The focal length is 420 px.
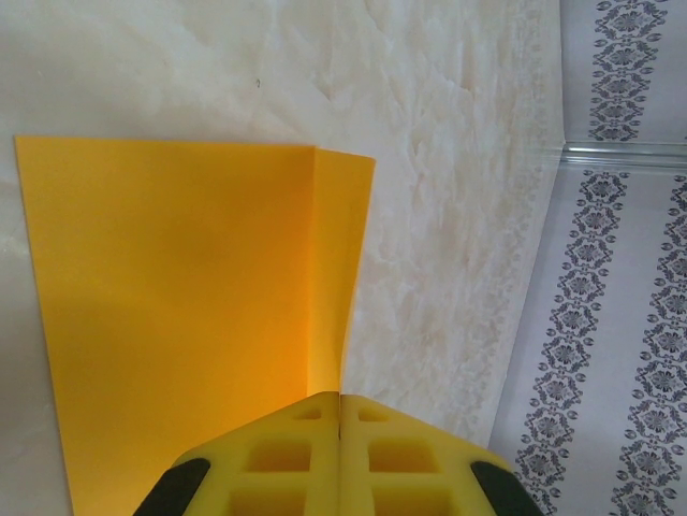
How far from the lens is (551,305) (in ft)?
2.366

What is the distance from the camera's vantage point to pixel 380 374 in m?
0.244

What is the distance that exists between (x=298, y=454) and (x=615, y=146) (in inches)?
33.43

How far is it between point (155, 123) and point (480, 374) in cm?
47.3

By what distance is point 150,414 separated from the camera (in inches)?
4.45

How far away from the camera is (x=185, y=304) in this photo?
11.6cm

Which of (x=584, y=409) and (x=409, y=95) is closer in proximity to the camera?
(x=409, y=95)

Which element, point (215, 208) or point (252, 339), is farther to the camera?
point (252, 339)

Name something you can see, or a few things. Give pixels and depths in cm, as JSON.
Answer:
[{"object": "sheet", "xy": [183, 324], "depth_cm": 11.6}]

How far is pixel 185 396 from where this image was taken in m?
0.121

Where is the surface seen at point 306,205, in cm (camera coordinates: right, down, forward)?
(-1.1, -2.0, 15.0)

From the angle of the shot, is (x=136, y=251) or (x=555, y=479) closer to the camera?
(x=136, y=251)

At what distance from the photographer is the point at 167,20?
0.328 feet

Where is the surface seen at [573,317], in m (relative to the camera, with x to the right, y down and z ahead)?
(0.396, 0.093, 0.700)

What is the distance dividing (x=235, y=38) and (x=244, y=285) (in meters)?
0.071

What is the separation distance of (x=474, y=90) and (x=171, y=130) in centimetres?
24.7

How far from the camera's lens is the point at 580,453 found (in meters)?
0.638

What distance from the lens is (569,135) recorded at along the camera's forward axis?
738mm
